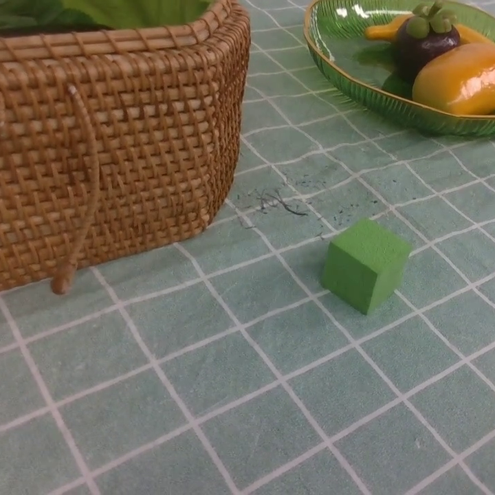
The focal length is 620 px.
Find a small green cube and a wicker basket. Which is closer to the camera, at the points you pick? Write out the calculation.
Small green cube: pixel (366, 264), depth ≈ 33.5 cm
Wicker basket: pixel (24, 151), depth ≈ 27.7 cm
Comparison: 27.7 < 33.5
Closer to the camera: wicker basket
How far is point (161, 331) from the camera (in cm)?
31.7
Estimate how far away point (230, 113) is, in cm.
35.5
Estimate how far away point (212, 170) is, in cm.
35.1
